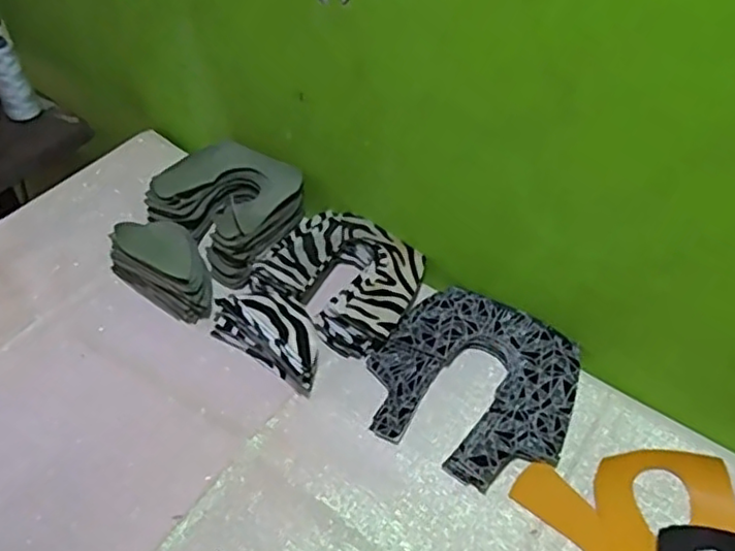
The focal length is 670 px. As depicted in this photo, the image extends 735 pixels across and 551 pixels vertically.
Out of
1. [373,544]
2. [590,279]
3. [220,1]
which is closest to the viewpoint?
[373,544]

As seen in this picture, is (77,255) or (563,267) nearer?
(563,267)

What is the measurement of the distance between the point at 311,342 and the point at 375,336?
6.9 centimetres

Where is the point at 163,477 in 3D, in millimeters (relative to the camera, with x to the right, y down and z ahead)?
(-186, 184, 614)

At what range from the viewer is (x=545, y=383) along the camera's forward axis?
2.170ft

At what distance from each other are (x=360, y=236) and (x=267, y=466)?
0.276 metres

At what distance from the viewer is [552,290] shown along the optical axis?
2.241 feet

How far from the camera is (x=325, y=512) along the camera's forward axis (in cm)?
59.3

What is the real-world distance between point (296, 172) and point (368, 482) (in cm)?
37.8

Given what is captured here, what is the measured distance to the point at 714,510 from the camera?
23.58 inches

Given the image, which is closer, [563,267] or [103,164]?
[563,267]

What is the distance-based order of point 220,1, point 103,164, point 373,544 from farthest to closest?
point 103,164 > point 220,1 > point 373,544

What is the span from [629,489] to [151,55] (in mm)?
775

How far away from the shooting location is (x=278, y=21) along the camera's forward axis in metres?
0.669

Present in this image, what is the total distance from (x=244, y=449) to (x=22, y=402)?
0.759ft

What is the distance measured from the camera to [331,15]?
629 millimetres

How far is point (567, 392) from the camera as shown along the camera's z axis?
658 mm

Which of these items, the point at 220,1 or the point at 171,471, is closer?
the point at 171,471

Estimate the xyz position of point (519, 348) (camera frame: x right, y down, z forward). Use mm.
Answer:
(155, 74, 683)

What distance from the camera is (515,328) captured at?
2.281ft

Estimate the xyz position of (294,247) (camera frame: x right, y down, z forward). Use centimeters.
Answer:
(-8.0, -3.1, 74.2)

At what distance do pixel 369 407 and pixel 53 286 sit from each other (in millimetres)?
378

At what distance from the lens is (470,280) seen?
74.9cm
